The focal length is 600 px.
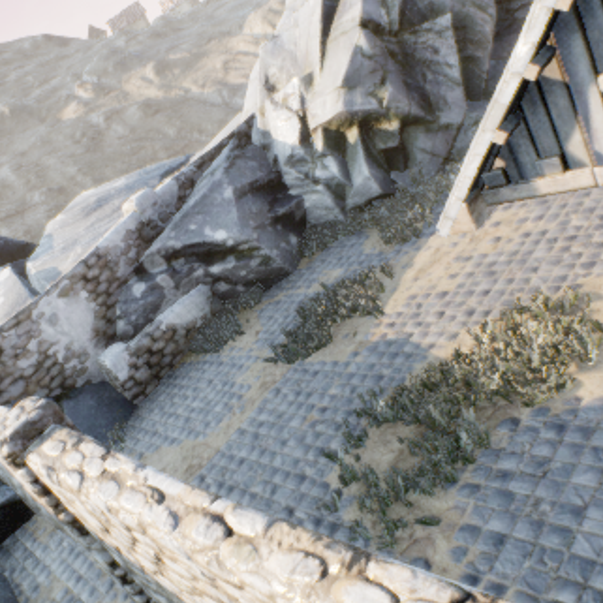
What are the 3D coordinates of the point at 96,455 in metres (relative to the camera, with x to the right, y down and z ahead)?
(-1.70, 1.28, 4.70)

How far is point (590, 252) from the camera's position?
9346 millimetres

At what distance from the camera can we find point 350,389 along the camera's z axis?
9.22 meters

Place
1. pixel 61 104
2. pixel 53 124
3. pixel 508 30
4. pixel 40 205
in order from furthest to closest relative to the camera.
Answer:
pixel 61 104 > pixel 53 124 > pixel 40 205 > pixel 508 30

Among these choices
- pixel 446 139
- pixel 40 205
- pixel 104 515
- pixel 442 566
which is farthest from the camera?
pixel 40 205

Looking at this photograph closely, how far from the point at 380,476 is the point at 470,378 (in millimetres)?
1619

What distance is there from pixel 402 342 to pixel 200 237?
5808 mm

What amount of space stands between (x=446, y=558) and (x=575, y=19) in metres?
4.68

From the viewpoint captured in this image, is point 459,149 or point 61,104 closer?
point 459,149

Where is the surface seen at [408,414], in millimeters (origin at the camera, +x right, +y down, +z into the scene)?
(1283, 1443, 7879)

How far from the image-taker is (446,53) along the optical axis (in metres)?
14.3

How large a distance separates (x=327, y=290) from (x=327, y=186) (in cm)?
366

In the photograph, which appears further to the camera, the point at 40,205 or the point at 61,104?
the point at 61,104

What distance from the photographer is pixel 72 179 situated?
149 ft

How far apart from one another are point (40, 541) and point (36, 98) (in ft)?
229

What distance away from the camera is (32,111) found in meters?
64.5

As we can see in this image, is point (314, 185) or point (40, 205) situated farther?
point (40, 205)

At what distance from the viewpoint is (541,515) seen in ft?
20.0

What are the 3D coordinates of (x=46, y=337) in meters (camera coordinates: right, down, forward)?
(-5.31, 0.73, 11.72)

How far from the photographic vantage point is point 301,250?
14607 mm

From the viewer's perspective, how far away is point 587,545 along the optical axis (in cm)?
566

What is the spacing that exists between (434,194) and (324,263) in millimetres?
2669

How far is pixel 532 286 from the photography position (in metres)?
9.31
